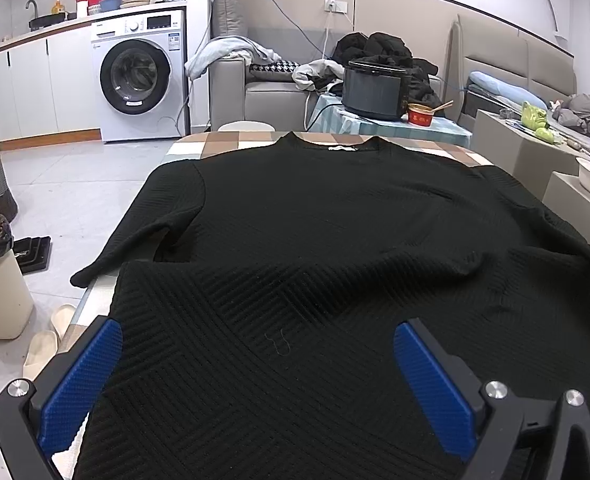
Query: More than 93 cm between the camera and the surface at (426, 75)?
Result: yes
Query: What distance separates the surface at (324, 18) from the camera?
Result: I'd estimate 269.8 cm.
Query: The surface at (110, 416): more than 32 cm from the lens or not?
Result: no
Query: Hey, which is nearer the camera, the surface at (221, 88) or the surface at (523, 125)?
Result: The surface at (523, 125) is nearer.
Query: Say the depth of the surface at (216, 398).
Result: The camera is 17.8 cm from the surface at (216, 398).
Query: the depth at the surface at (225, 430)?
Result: Approximately 16.3 cm.
